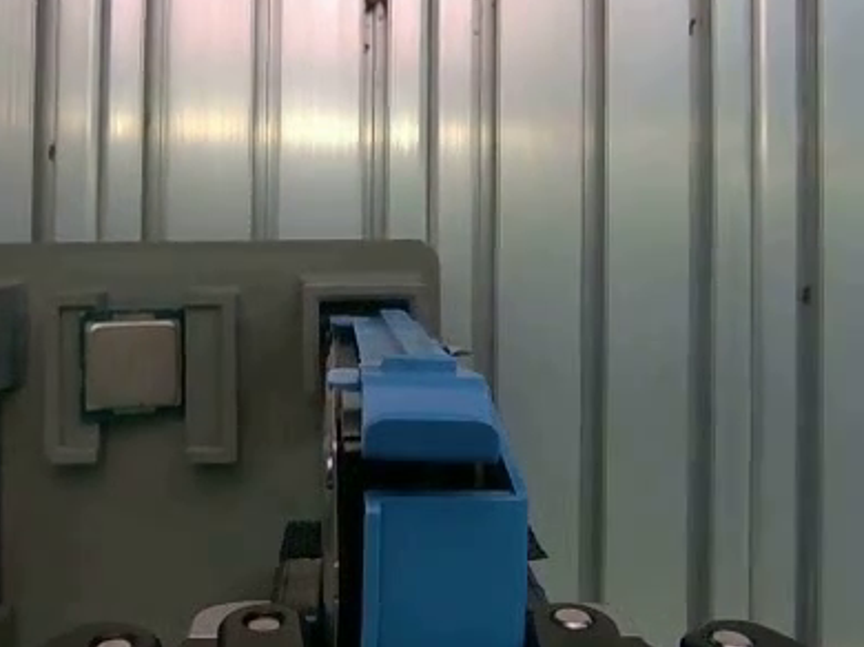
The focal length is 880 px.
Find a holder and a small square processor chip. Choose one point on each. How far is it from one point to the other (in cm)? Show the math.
Holder: at (238, 293), depth ~ 30.5 cm
Small square processor chip: at (131, 364), depth ~ 29.8 cm
Offset in the image plane ~ 4.3 cm
Depth offset = 30.5 - 29.8 = 0.7 cm
Straight-line distance = sqrt(offset in the image plane**2 + depth offset**2) = sqrt(4.3**2 + 0.7**2) = 4.4 cm
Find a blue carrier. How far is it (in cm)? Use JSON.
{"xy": [422, 448], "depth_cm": 11.4}
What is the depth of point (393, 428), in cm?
11.3
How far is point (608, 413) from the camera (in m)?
0.317
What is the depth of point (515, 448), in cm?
31.6
